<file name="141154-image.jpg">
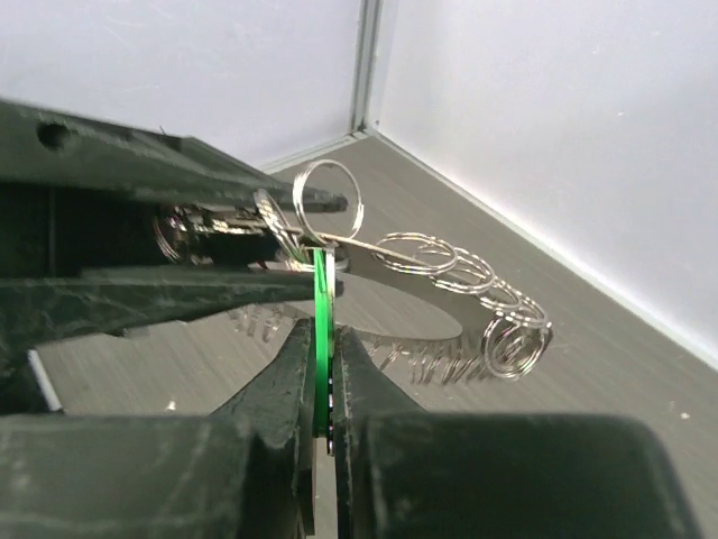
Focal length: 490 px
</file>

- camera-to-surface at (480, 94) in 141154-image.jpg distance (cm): 82
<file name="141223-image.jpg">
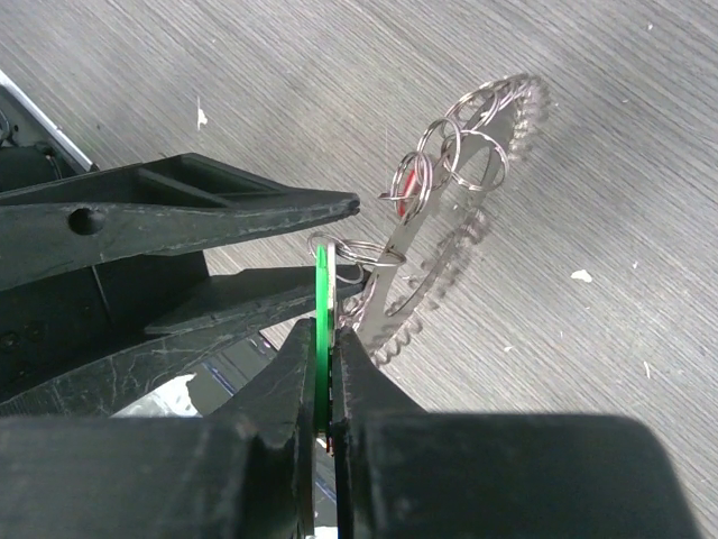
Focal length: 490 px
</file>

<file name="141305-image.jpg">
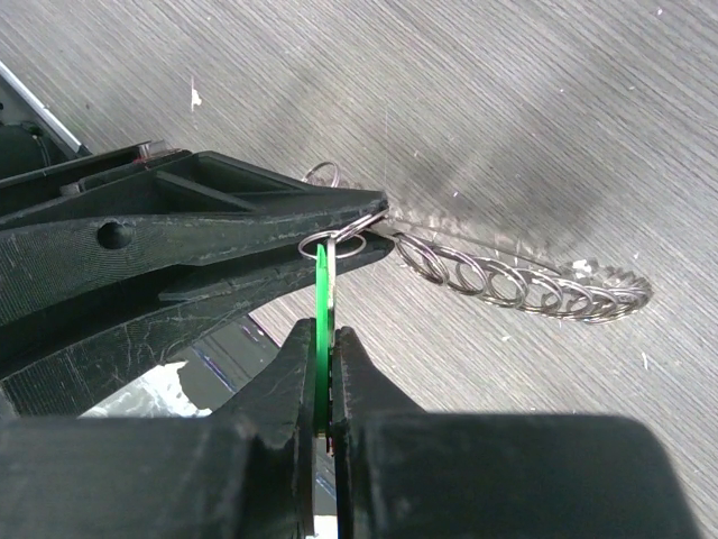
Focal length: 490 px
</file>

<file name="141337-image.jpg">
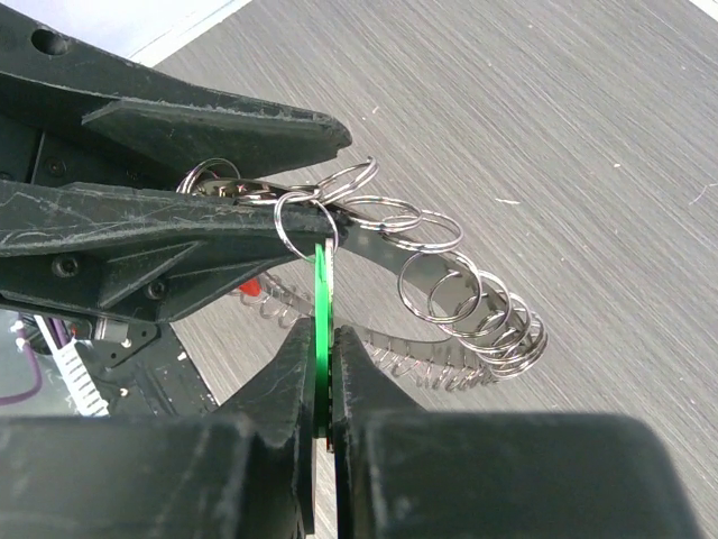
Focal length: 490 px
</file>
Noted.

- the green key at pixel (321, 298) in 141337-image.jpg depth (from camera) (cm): 12
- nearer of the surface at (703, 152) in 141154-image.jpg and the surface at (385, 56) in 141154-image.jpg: surface at (703, 152) in 141154-image.jpg
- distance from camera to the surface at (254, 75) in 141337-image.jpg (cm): 61
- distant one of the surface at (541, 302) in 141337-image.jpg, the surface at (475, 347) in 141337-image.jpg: surface at (541, 302) in 141337-image.jpg
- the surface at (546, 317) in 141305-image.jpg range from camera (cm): 30
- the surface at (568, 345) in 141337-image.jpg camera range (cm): 48
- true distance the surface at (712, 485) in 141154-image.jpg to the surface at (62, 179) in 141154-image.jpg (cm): 69
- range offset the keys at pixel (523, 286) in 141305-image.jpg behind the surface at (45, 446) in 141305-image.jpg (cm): 26
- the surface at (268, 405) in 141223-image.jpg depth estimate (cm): 8
